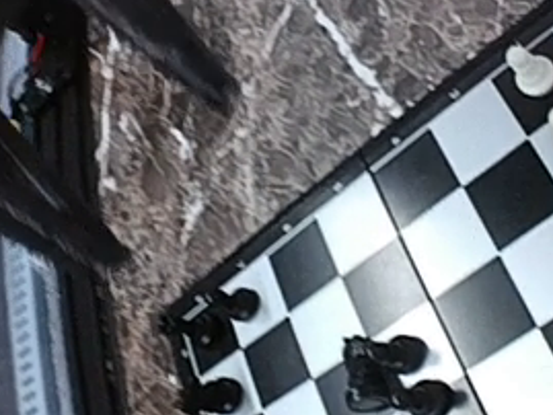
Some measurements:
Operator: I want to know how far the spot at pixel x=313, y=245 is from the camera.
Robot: 0.306 metres
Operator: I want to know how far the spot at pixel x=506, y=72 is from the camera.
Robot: 0.260 metres
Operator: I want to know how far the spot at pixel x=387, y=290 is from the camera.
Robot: 0.275 metres
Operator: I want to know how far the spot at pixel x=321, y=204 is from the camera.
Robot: 0.309 metres
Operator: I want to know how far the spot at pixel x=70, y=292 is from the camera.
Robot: 0.460 metres
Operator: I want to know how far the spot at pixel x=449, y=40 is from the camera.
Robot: 0.303 metres
